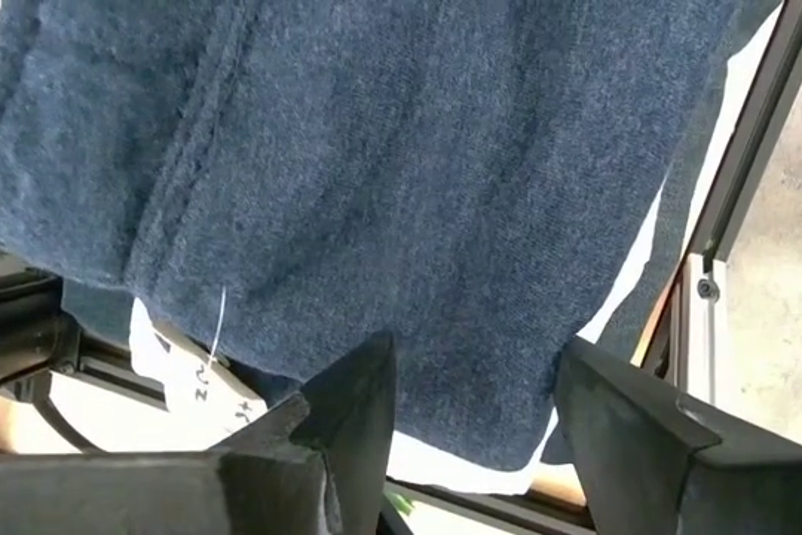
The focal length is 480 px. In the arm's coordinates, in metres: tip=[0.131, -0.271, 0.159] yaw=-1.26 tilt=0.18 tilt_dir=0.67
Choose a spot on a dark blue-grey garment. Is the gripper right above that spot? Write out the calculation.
Dark blue-grey garment: pixel (382, 164)
Where the gripper would land: (471, 354)
Offset right in the picture ~ -0.022 m
Offset up in the picture ~ 0.044 m
Picture right, in the arm's axes = (cos(yaw), sin(yaw)) = (cos(-1.26), sin(-1.26)) = (0.306, -0.952)
Picture up, in the arm's axes = (-sin(yaw), cos(yaw)) = (0.952, 0.306)
Move = offset right * picture right + offset up * picture up = -0.022 * (0.306, -0.952) + 0.044 * (0.952, 0.306) = (0.035, 0.034) m
Goal = tip + move = (0.131, -0.271) + (0.035, 0.034) = (0.166, -0.237) m
Length of the move = sqrt(0.035**2 + 0.034**2) = 0.049 m
Lined up (within 0.02 m)? 0.049 >= 0.02, so no
